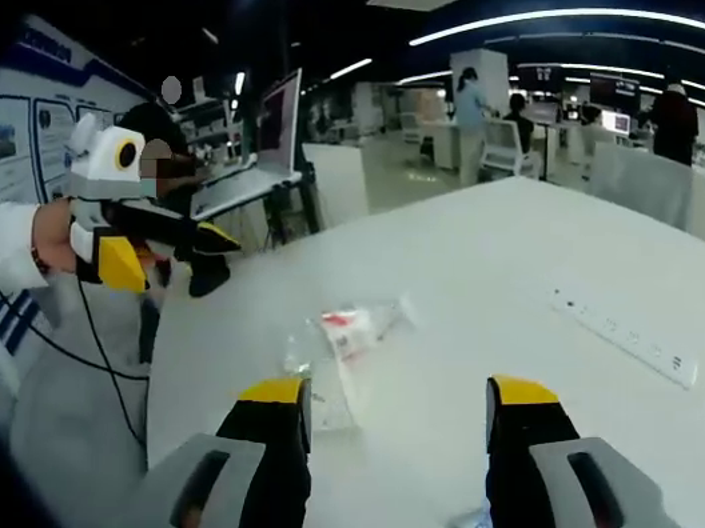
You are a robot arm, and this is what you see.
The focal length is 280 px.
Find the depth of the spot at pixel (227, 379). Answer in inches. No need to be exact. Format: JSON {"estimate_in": 13}
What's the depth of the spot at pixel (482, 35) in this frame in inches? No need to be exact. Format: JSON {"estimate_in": 140}
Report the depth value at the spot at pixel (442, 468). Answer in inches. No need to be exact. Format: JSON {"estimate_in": 7}
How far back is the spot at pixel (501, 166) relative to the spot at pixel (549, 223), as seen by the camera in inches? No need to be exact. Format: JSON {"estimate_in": 73}
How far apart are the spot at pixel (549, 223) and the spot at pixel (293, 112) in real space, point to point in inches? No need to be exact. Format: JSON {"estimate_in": 25}
